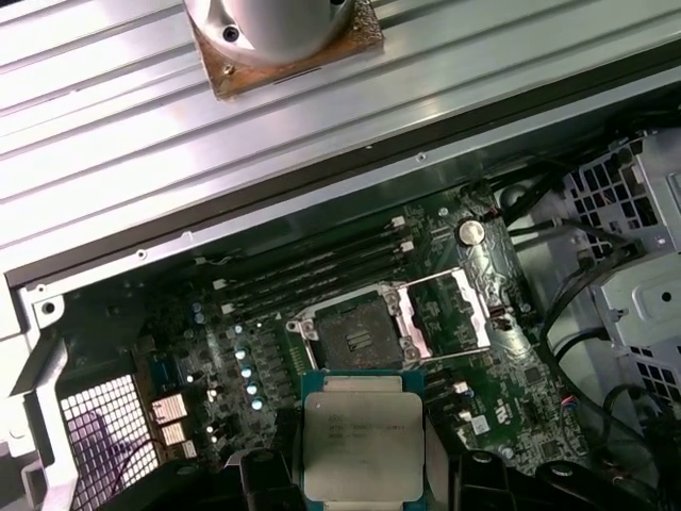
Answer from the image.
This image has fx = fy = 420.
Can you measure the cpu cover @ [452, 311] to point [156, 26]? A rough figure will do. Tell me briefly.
It's about 37 cm.
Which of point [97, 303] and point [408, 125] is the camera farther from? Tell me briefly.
point [408, 125]
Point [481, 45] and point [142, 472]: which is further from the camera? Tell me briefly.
Point [481, 45], by depth.
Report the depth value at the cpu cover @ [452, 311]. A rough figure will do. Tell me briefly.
It's roughly 34 cm from the lens.
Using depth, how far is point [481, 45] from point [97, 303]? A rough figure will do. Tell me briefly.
My estimate is 37 cm.
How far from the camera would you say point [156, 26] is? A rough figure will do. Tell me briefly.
Around 38 cm.
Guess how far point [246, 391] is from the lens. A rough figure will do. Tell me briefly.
Point [246, 391] sits about 34 cm away.
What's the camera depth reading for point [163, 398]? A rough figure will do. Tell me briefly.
About 31 cm from the camera.
